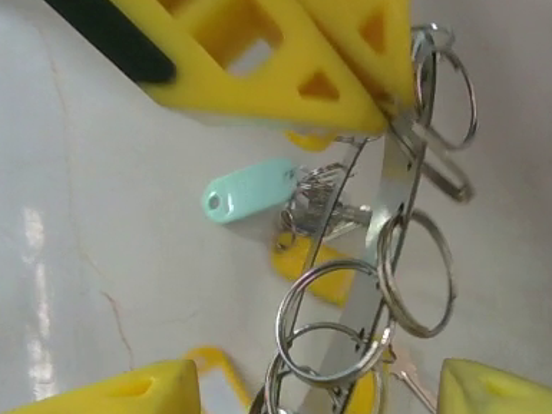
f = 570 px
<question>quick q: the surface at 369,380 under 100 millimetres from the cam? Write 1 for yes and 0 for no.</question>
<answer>0</answer>
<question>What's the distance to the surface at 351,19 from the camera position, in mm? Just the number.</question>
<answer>83</answer>
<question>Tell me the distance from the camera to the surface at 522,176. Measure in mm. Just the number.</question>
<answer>271</answer>
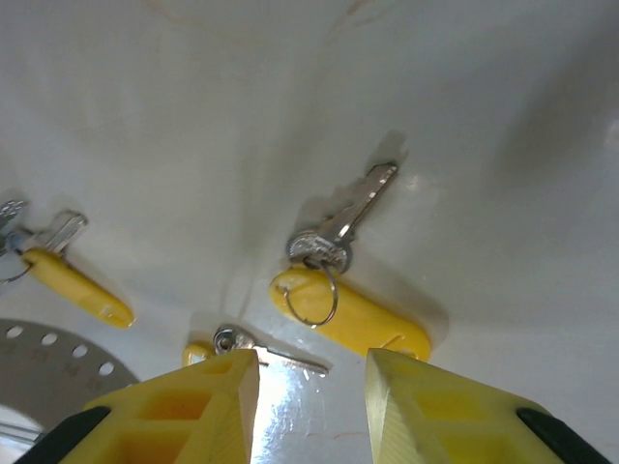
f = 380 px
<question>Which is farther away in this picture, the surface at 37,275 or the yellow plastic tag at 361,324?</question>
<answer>surface at 37,275</answer>
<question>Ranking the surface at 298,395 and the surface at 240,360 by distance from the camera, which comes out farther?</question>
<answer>surface at 298,395</answer>
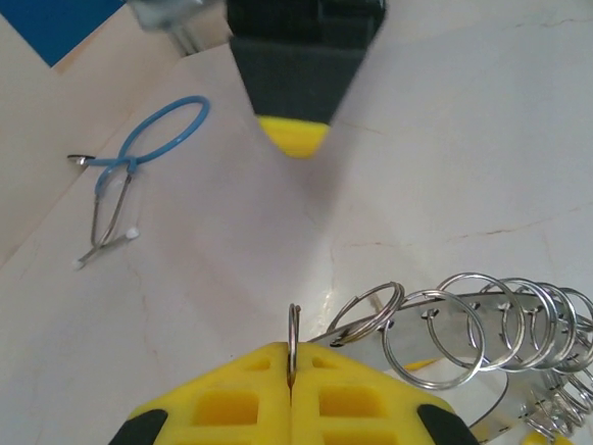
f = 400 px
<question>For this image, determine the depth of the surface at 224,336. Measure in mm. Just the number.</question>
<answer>291</answer>
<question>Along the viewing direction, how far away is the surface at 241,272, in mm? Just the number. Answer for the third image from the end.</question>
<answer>255</answer>
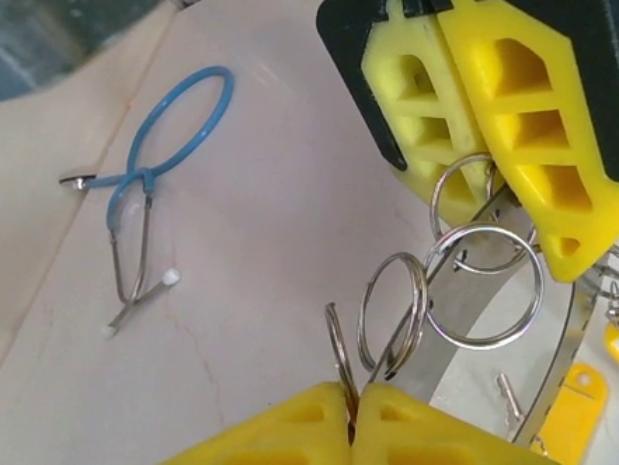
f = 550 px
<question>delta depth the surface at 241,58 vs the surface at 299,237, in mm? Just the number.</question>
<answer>203</answer>
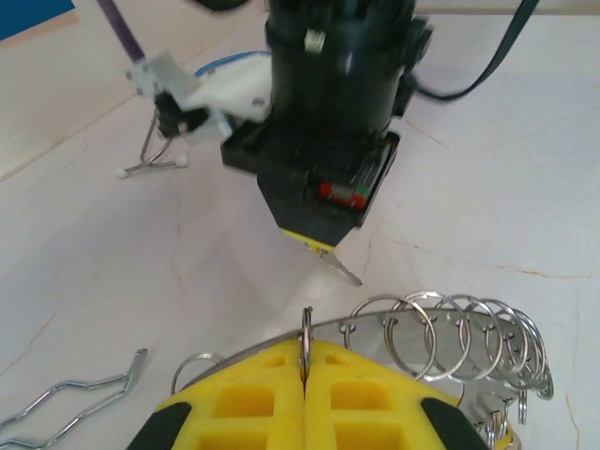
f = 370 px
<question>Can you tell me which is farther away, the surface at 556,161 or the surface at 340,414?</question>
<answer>surface at 556,161</answer>
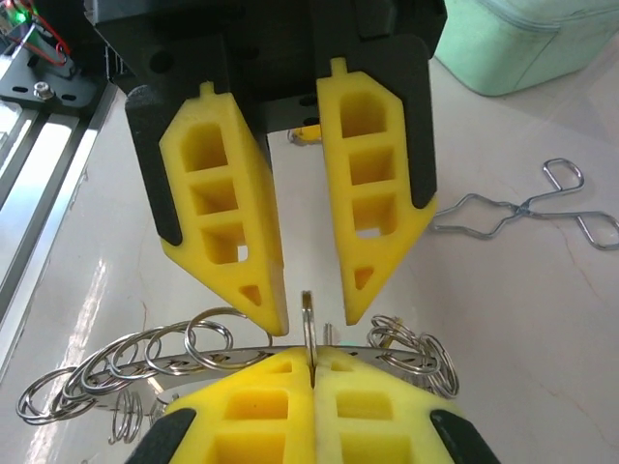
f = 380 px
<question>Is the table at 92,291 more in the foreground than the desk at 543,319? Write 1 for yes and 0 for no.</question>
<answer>1</answer>
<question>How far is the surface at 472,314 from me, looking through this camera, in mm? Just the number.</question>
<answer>284</answer>
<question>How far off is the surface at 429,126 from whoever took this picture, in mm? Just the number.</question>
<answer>91</answer>
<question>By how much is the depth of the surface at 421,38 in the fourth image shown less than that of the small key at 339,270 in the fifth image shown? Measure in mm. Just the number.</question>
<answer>185</answer>
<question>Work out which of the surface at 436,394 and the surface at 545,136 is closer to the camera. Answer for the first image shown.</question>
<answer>surface at 436,394</answer>
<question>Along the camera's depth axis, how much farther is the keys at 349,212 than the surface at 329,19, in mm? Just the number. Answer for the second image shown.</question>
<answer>23</answer>
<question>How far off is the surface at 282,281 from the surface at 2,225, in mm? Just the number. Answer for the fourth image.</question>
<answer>406</answer>
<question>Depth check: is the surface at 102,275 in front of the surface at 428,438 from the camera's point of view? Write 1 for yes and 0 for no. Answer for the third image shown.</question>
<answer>0</answer>
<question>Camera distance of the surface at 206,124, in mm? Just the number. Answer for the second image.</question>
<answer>83</answer>
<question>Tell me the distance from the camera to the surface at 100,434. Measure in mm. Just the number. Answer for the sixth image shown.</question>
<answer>201</answer>
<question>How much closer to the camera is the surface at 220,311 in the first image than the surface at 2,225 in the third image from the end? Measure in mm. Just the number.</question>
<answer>375</answer>
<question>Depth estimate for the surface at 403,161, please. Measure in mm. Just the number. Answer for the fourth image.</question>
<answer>114</answer>
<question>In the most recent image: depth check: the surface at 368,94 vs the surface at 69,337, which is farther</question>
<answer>surface at 69,337</answer>
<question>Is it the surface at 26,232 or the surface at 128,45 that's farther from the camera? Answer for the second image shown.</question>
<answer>surface at 26,232</answer>
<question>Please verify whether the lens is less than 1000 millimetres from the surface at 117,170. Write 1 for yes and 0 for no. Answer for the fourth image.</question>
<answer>1</answer>
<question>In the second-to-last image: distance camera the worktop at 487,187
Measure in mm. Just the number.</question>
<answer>299</answer>
